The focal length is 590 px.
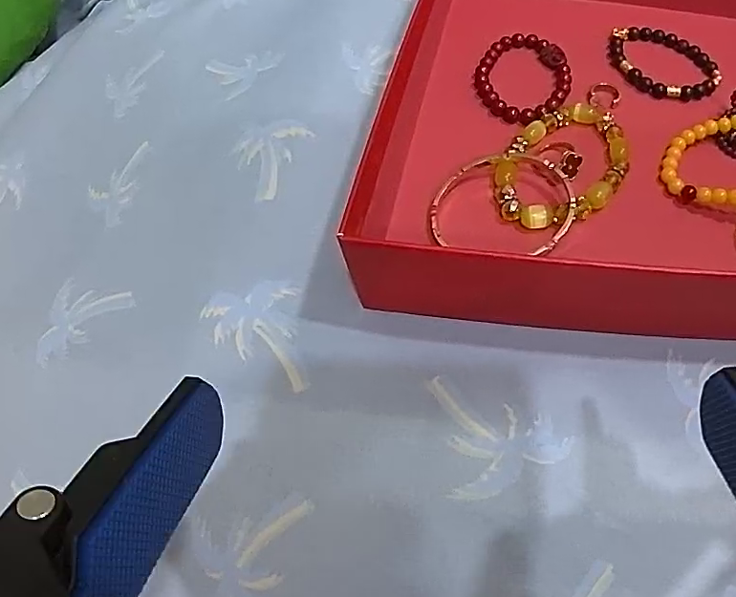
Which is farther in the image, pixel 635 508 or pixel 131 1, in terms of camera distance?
pixel 131 1

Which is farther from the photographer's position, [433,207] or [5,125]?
[5,125]

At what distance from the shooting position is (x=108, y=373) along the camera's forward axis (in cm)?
23.1

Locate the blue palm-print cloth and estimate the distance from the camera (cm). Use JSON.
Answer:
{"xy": [72, 272], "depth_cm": 26.3}

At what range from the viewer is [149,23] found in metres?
0.36

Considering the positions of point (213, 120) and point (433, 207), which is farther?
point (213, 120)

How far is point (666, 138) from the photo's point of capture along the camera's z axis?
0.845 ft

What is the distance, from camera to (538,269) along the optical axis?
0.595ft

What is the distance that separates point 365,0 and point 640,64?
0.577ft

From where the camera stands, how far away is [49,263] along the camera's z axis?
0.27 meters

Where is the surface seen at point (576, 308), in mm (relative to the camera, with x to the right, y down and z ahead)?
(72, 5, 197)

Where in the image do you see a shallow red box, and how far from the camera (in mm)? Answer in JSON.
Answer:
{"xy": [636, 298], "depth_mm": 184}

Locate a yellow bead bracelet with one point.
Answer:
[724,161]

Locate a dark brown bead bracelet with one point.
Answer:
(661,60)

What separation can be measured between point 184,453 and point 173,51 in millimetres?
324

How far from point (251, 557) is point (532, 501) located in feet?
0.32

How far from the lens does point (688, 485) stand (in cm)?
17.3

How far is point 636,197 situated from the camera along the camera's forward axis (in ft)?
0.80

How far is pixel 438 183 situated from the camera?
0.864ft

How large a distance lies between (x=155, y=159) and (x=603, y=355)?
24.1cm

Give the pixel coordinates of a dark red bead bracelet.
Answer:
(519, 74)

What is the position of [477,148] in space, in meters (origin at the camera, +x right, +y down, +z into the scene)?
(0.052, -0.072, 0.271)
